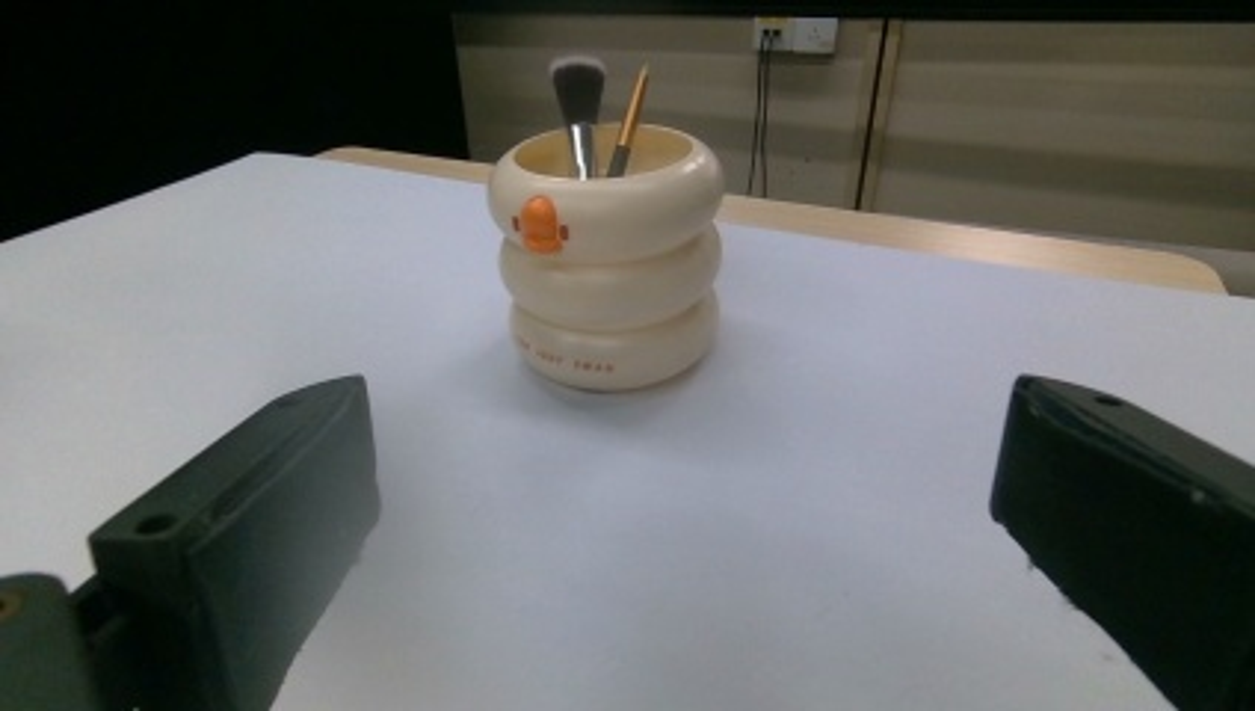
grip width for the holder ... 0.095 meters
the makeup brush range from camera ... 0.294 meters
